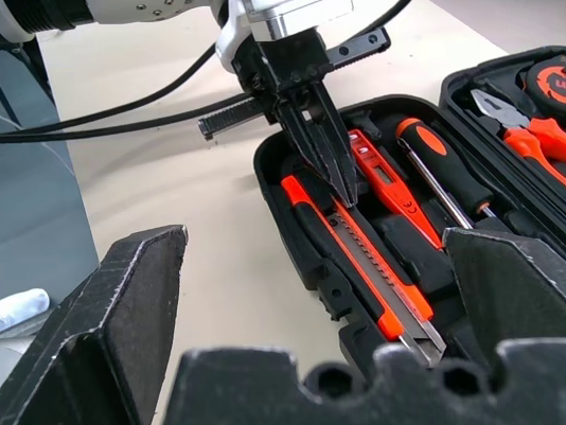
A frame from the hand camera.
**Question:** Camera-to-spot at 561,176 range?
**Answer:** 25.2 cm

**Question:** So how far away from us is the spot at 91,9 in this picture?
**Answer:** 26.4 cm

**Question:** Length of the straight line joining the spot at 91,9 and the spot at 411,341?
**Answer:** 26.8 cm

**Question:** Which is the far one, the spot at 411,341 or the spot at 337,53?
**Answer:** The spot at 337,53

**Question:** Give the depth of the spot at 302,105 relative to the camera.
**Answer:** 25.3 cm

